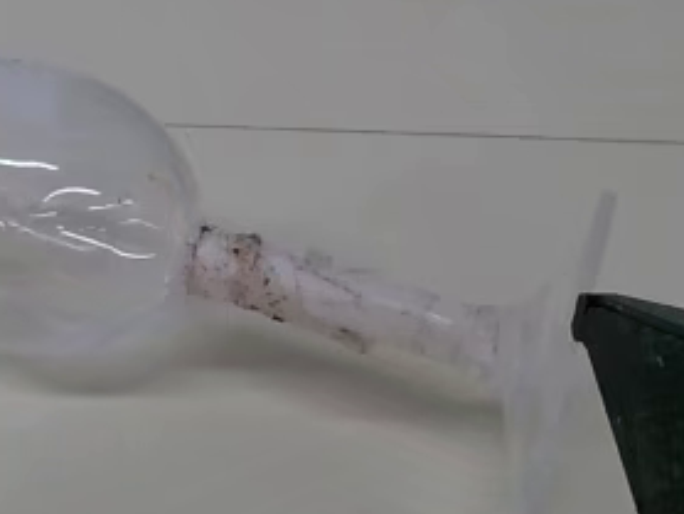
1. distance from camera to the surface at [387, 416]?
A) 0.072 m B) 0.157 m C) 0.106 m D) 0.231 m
D
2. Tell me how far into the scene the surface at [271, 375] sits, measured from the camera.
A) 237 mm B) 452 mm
A
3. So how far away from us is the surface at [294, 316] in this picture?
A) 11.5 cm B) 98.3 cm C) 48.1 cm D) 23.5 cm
D
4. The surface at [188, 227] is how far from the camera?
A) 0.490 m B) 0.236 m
B
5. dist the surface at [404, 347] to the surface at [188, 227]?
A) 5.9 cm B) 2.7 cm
A
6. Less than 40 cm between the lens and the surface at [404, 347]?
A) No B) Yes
B
